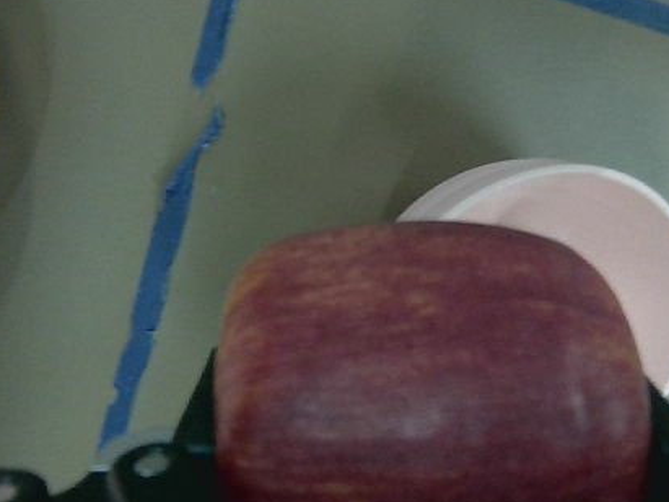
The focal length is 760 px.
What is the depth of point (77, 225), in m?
0.244
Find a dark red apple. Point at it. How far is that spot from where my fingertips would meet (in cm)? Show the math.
Where the fingertips would meet: at (416, 381), depth: about 15.9 cm
Dark red apple: at (433, 395), depth: about 11.8 cm
Forward = object depth - fingertip depth = 11.8 - 15.9 = -4.1 cm
Right of the fingertips: about 0.0 cm
Down from the fingertips: about -0.8 cm
Distance = sqrt(forward^2 + right^2 + down^2) = sqrt((-4.1)^2 + 0.0^2 + (-0.8)^2) = 4.2 cm
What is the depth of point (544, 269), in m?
0.128
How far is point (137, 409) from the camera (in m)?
0.271
